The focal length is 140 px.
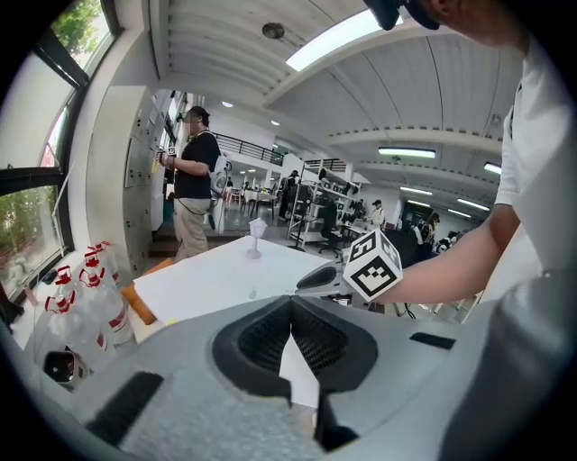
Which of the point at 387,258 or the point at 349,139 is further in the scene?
the point at 349,139

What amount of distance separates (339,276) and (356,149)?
4.414 metres

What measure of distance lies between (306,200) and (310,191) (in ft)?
0.842

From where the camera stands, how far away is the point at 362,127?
2308mm

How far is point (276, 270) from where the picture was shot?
0.569 m

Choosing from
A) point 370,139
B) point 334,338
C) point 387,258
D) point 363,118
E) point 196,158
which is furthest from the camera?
point 370,139

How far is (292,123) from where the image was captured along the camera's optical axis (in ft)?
8.622

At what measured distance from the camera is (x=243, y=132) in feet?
21.278

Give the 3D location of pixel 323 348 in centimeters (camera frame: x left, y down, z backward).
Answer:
(-2.1, 7.2, -6.5)

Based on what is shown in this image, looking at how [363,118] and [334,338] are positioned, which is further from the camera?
[363,118]

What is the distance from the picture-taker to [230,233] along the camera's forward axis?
255.4 centimetres

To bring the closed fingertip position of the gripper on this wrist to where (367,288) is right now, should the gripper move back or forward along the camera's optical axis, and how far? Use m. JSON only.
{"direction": "forward", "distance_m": 0.066}

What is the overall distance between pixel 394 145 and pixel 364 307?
393.0cm

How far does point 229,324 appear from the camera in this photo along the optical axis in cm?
6.3

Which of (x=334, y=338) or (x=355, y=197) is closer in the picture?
(x=334, y=338)

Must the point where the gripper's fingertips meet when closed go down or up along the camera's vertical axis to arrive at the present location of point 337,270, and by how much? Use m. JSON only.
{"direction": "down", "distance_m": 0.029}

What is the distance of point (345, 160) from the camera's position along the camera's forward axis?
394.2cm

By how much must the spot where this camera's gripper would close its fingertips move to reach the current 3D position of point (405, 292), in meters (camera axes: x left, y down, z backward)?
(-0.184, 0.050, -0.061)

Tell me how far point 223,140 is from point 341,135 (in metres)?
6.328

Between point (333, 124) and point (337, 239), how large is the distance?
2690 mm

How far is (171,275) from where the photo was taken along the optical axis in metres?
0.365

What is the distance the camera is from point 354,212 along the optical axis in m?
4.014

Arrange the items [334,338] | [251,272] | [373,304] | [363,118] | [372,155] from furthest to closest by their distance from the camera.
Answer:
[372,155]
[363,118]
[251,272]
[373,304]
[334,338]

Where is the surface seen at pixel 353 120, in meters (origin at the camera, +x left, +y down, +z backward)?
(-1.339, -2.235, -2.172)

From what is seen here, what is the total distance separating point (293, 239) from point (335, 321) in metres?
3.299

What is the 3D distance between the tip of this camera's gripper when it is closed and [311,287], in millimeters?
162

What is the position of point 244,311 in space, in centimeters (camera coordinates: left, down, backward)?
(2.8, 5.2, -7.7)
